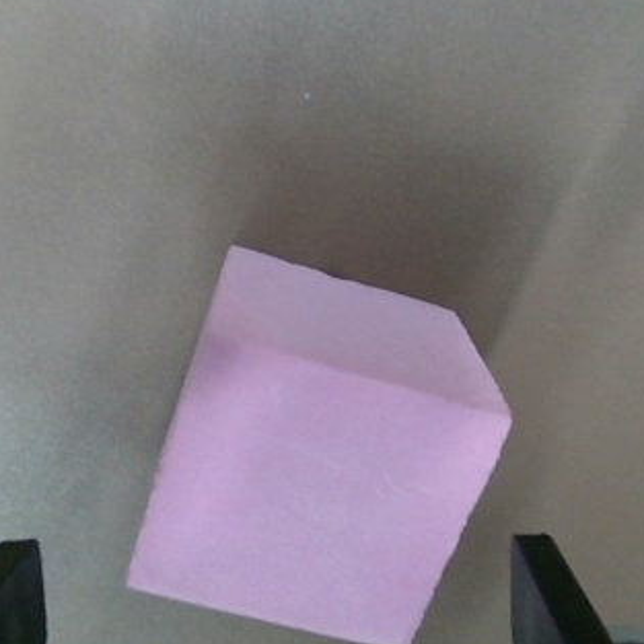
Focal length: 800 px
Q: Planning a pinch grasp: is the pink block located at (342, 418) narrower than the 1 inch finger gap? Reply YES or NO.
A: NO
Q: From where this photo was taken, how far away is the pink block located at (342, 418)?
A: 15.2 centimeters
